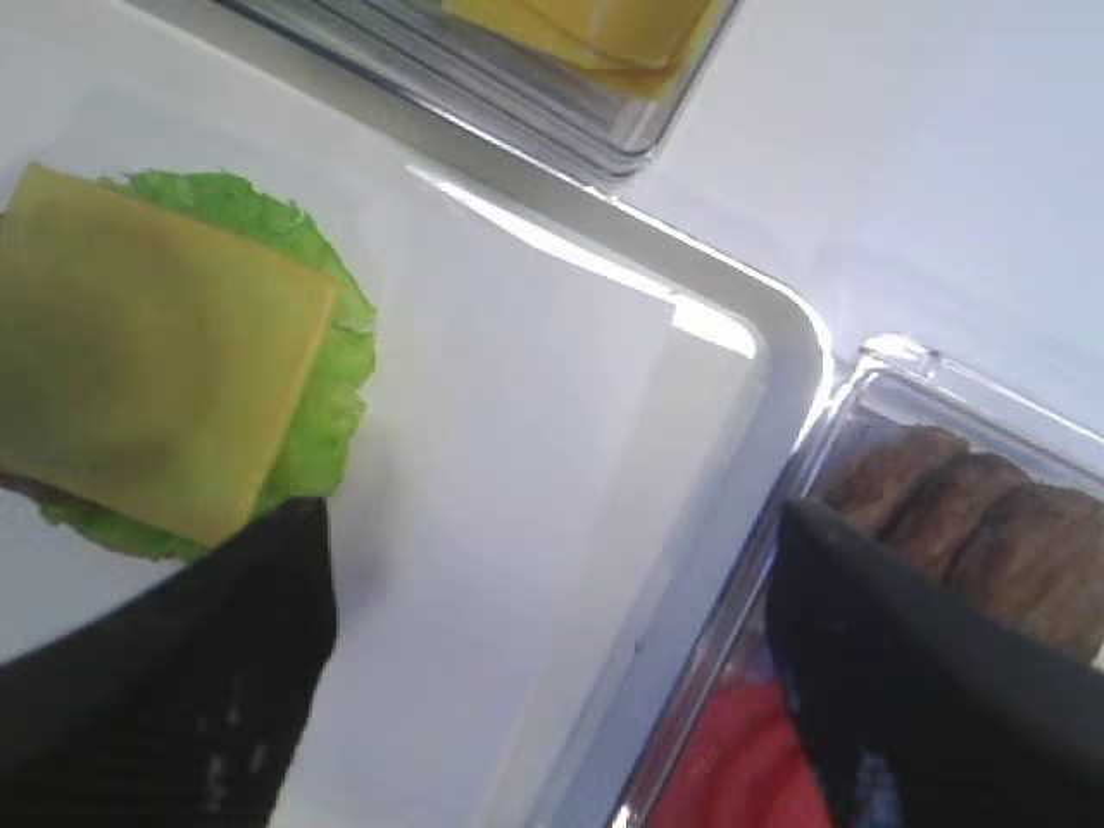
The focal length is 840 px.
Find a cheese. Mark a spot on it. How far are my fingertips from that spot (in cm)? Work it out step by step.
Where the fingertips would meet: pixel (553, 560), depth: about 12.2 cm
Cheese: pixel (163, 337), depth: about 23.4 cm
Forward = object depth - fingertip depth = 23.4 - 12.2 = 11.2 cm
Right of the fingertips: about -10.8 cm
Down from the fingertips: about -3.9 cm
Total distance = sqrt(forward^2 + right^2 + down^2) = sqrt(11.2^2 + (-10.8)^2 + (-3.9)^2) = 16.0 cm
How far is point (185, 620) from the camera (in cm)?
8.2
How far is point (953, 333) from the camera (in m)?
0.295
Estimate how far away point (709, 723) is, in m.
0.266
